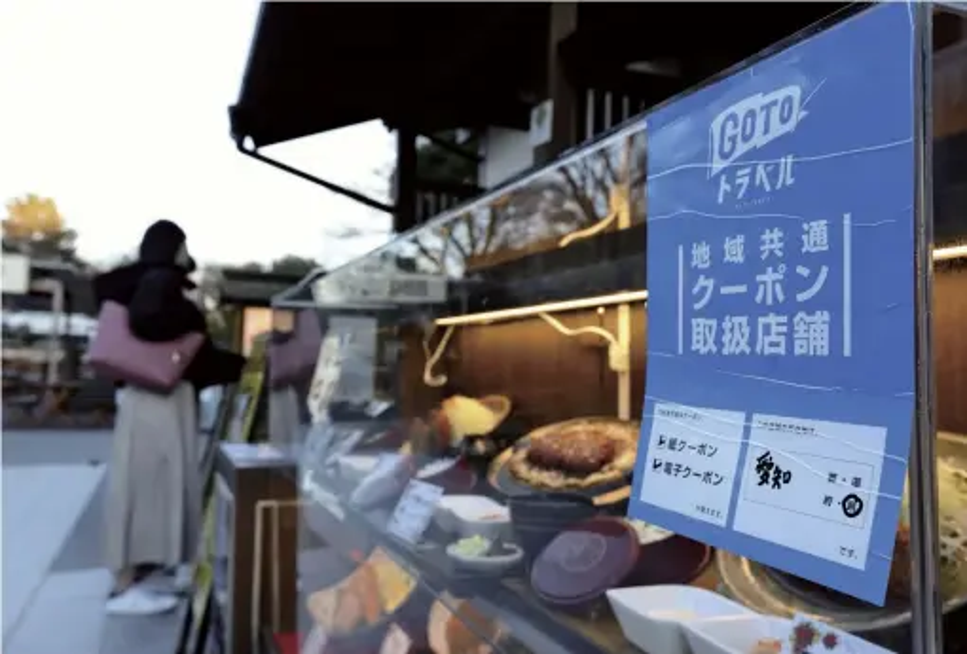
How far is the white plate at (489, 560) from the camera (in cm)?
168.2
